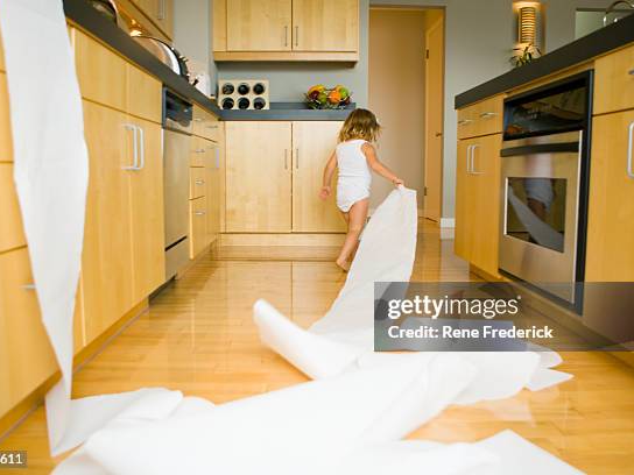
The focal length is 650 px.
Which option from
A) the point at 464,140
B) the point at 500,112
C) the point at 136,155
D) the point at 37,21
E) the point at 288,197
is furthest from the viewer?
the point at 288,197

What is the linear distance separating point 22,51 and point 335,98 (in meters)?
4.00

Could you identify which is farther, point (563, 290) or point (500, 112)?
point (500, 112)

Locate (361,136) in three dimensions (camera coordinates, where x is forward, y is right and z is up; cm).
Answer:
(425, 29, 66)

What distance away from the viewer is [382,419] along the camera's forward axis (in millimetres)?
1314

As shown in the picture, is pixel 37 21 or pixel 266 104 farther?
pixel 266 104

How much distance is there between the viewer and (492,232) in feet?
10.4

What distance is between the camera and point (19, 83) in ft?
4.33

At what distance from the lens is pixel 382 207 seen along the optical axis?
3115 mm

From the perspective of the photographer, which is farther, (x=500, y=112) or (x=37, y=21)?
(x=500, y=112)

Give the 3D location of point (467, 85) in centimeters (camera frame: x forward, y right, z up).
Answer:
(658, 153, 154)

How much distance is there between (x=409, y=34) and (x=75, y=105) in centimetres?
686

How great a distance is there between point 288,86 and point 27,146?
14.5ft

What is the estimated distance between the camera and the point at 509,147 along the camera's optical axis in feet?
9.47

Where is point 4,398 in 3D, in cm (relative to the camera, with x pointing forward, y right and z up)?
(130, -63, -32)

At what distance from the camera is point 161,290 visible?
324 centimetres

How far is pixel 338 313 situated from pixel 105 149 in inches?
42.6

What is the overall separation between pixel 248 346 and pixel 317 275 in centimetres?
154

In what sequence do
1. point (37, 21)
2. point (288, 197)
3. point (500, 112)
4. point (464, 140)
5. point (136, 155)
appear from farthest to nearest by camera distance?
point (288, 197) > point (464, 140) > point (500, 112) > point (136, 155) > point (37, 21)

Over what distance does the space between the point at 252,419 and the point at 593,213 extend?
1441mm

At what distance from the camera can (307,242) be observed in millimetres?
5054

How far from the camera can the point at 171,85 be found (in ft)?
9.64

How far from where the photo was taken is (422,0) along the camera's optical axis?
6383mm
